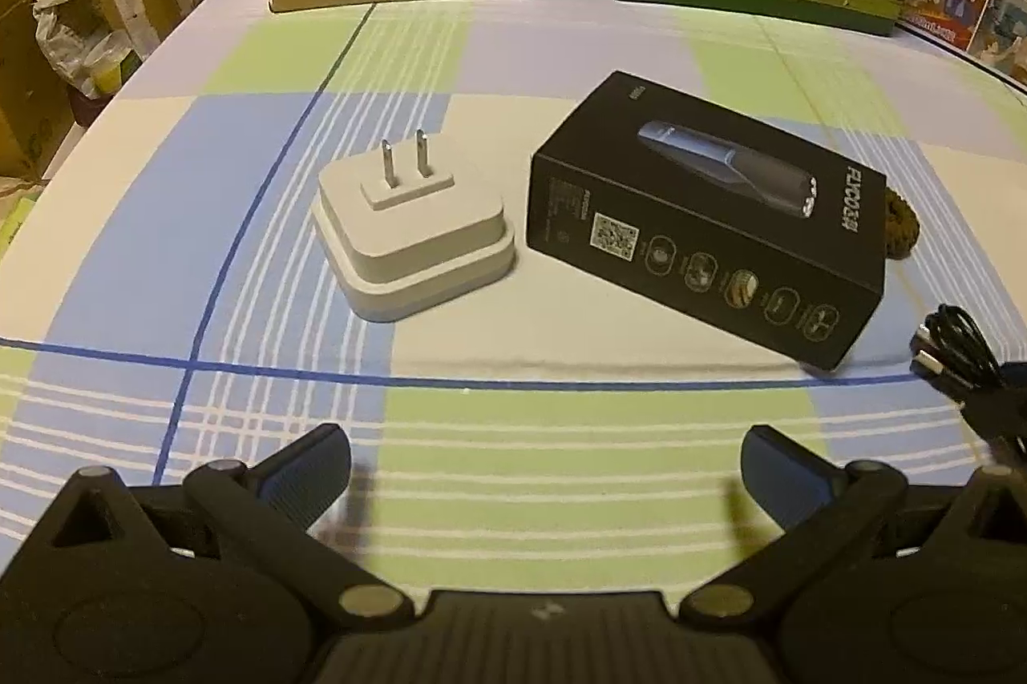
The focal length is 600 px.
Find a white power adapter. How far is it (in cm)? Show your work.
Location: (413, 237)
Endpoints: (328, 255), (493, 191)
Span in the image = sqrt((493 - 328)^2 + (255 - 191)^2) = 177 px
Physical span ≈ 6.1 cm
Distance = focal length * physical span / span in the image = 600 * 6.1 / 177 = 20.7 cm
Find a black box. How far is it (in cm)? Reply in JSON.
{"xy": [743, 226], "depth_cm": 18.3}
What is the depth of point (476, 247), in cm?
20.4
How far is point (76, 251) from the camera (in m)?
0.204
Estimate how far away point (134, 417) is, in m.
0.162
